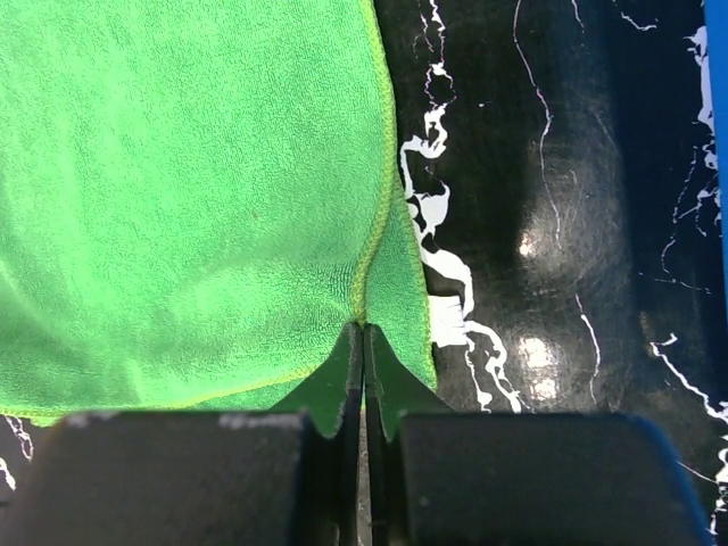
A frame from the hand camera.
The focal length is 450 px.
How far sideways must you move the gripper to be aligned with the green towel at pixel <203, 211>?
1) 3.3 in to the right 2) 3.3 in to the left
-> 2)
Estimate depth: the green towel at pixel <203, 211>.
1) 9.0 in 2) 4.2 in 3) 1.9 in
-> 1)
